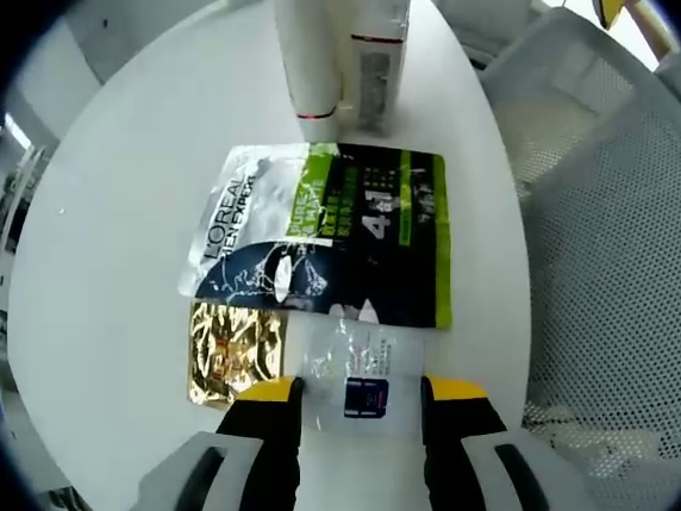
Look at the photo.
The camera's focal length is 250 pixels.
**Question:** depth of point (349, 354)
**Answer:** 12.3 cm

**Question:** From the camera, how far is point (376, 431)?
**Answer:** 10.8 cm

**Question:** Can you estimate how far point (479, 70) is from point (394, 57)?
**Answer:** 20.5 cm

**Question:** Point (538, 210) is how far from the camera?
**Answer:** 16.8 cm

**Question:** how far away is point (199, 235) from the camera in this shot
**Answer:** 15.1 cm

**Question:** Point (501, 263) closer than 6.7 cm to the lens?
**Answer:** no

